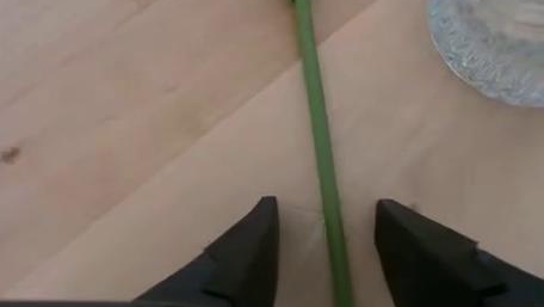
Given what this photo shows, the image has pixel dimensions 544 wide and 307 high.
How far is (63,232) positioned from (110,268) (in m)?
0.016

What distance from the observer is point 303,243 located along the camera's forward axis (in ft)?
0.332

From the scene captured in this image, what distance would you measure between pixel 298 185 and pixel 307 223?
10mm

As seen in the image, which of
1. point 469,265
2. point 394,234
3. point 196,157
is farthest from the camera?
point 196,157

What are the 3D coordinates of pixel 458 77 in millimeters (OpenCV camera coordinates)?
(54, -22, 108)

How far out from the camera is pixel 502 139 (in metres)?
0.104

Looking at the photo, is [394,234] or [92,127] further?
[92,127]

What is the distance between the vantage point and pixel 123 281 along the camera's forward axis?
0.334 feet

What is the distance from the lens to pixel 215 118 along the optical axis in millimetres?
109

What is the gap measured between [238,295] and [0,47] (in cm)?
10.7

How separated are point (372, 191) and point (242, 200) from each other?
0.035m

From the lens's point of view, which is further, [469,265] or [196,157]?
[196,157]

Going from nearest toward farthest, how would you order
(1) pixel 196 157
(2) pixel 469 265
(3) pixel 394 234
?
(2) pixel 469 265 → (3) pixel 394 234 → (1) pixel 196 157

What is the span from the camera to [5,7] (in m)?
0.119

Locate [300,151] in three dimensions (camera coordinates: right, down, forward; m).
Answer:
(0.008, -0.001, 0.106)

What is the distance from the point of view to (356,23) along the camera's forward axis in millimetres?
112

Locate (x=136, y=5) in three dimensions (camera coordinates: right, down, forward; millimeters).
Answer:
(-40, -44, 117)

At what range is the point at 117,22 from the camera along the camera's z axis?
11.6 cm

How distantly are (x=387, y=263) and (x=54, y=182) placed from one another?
0.091 meters

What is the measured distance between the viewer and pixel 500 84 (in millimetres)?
106

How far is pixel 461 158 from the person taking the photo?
10.3 centimetres

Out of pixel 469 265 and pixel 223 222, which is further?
pixel 223 222

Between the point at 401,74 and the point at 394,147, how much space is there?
0.070 ft
